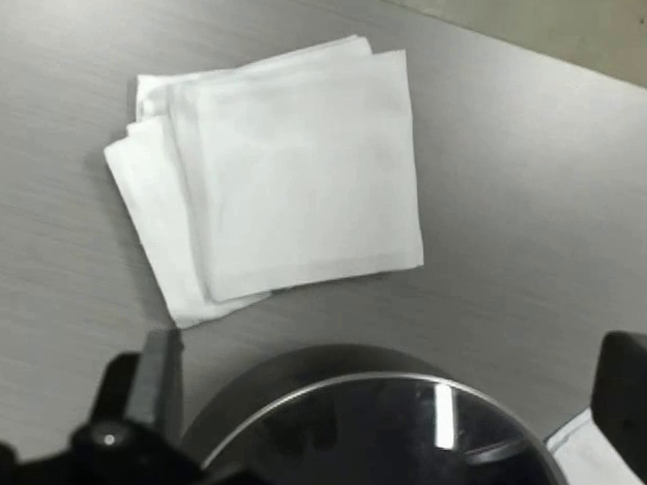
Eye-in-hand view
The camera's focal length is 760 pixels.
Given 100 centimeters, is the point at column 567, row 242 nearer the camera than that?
Yes
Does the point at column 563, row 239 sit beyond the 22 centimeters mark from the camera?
Yes
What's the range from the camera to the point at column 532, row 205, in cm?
54.2
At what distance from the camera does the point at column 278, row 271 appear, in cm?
48.9
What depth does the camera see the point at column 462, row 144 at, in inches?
20.8
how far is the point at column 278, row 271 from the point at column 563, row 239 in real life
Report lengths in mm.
204
